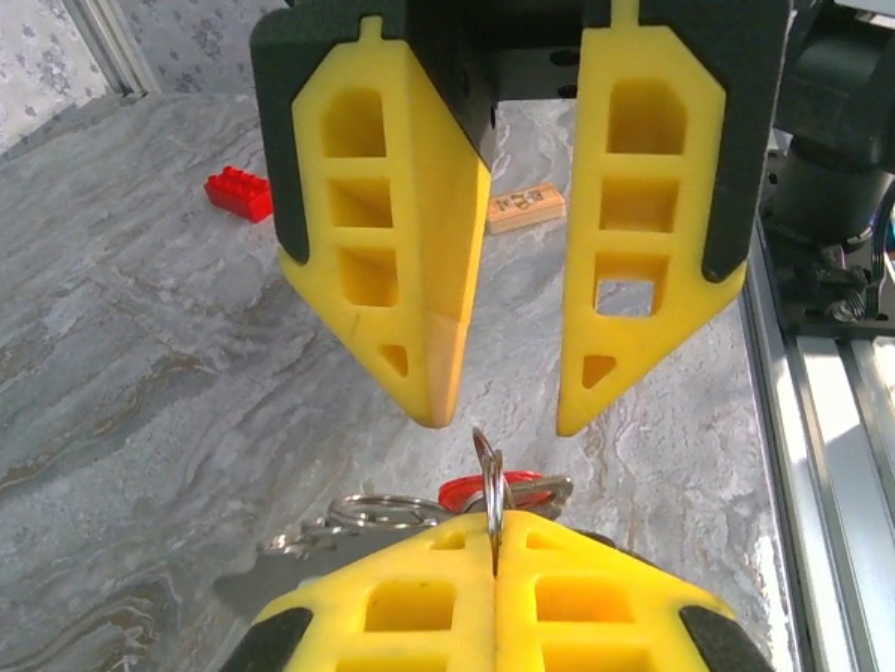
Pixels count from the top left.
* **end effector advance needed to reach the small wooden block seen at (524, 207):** 37.2 cm.
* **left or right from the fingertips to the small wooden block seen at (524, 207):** Right.
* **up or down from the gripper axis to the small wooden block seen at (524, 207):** Down.
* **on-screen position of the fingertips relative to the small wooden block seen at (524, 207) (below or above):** Below.
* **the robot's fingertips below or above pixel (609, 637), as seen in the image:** Above.
